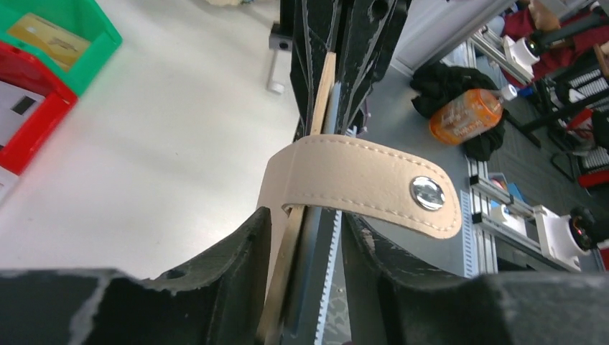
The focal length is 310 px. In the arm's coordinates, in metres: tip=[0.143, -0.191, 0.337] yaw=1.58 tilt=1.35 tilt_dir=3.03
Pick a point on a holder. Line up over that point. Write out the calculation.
Holder: pixel (352, 172)
Going straight down, the gripper lands at: (305, 212)
Offset right in the picture: about -0.009 m, after correcting for the viewing angle (in raw pixels, the point is right of the landing spot)
Offset up in the picture: about -0.003 m
Picture right, in the arm's axes = (cos(yaw), sin(yaw)) = (cos(1.58), sin(1.58)) = (-0.009, 1.000)
Picture up, in the arm's axes = (-sin(yaw), cos(yaw)) = (-1.000, -0.009)
Move = offset right * picture right + offset up * picture up = -0.009 * (-0.009, 1.000) + (-0.003) * (-1.000, -0.009) = (0.003, -0.009) m
Goal = tip + move = (0.143, -0.191) + (0.003, -0.009) = (0.146, -0.200) m
Distance to move = sqrt(0.003^2 + (-0.009)^2) = 0.009 m
Lined up before the move (within 0.02 m)? 0.009 < 0.02, so yes
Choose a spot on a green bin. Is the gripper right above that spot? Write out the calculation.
Green bin: pixel (93, 68)
Going straight down, the gripper lands at: (305, 212)
Offset right in the picture: about -0.180 m
Offset up in the picture: about 0.269 m
Picture right, in the arm's axes = (cos(yaw), sin(yaw)) = (cos(1.58), sin(1.58)) = (-0.009, 1.000)
Picture up, in the arm's axes = (-sin(yaw), cos(yaw)) = (-1.000, -0.009)
Move = offset right * picture right + offset up * picture up = -0.180 * (-0.009, 1.000) + 0.269 * (-1.000, -0.009) = (-0.267, -0.182) m
Goal = tip + move = (0.143, -0.191) + (-0.267, -0.182) = (-0.124, -0.373) m
Distance to move = sqrt((-0.267)^2 + (-0.182)^2) = 0.323 m
Lined up (within 0.02 m)? 0.323 >= 0.02, so no
